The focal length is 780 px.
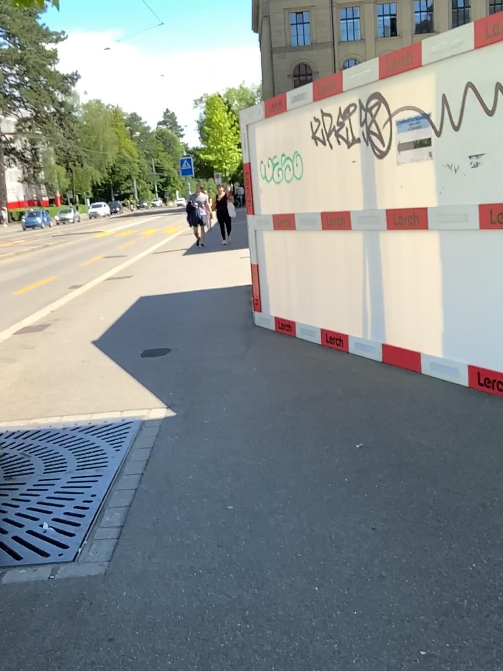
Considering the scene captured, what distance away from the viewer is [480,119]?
4.54 meters

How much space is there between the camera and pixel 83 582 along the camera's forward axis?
286 centimetres

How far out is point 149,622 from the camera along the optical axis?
2546 millimetres

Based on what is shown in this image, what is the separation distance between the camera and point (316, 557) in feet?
9.49

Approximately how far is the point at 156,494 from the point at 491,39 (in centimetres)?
303

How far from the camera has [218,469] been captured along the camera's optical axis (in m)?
3.91

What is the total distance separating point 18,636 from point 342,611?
1.08 meters

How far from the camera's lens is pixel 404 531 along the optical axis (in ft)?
9.96

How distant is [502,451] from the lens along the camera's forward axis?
3.81 m

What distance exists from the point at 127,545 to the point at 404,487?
4.08ft

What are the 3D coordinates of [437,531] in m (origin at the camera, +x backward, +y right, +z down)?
(-3.01, 0.72, 0.76)

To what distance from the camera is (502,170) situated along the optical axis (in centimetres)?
440

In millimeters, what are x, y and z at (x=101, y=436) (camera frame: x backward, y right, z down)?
(-4750, -922, 622)

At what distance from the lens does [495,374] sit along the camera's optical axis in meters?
4.71

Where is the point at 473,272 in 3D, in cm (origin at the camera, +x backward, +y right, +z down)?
(-481, 134, -38)
